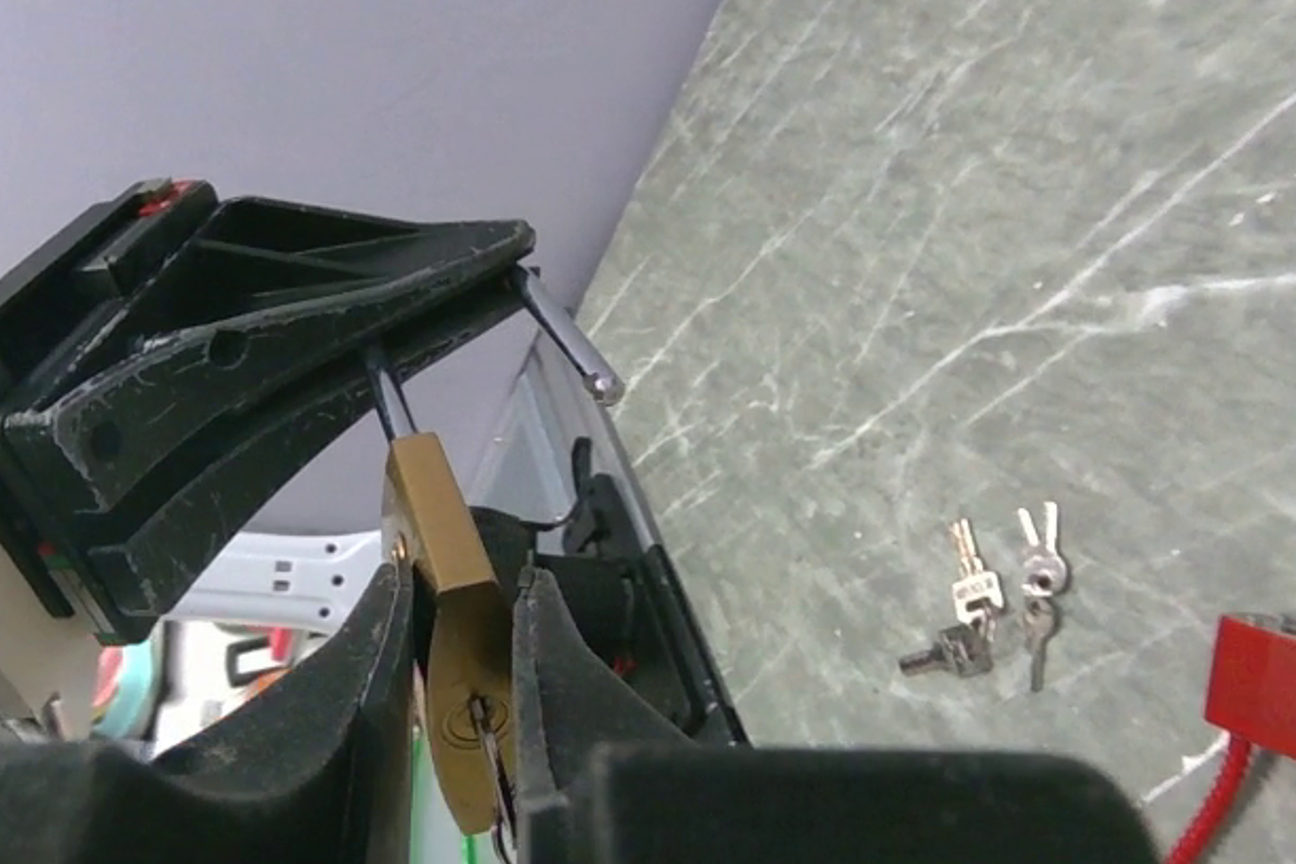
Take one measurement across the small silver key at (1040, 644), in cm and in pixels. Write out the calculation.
Physical size ≈ 3.3 cm
Opposite edges: (1040, 596), (1040, 691)
Apparent size = 691 - 596 = 95 px
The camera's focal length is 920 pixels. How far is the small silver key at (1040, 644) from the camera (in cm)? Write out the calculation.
Distance from the camera = focal length × physical size / apparent size = 920 × 3.3 / 95 = 32.0 cm
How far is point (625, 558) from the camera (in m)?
0.579
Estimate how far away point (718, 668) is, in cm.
49.1
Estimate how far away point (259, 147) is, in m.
0.635
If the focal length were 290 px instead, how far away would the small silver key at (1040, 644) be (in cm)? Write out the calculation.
Distance from the camera = focal length × physical size / apparent size = 290 × 3.3 / 95 = 10.1 cm
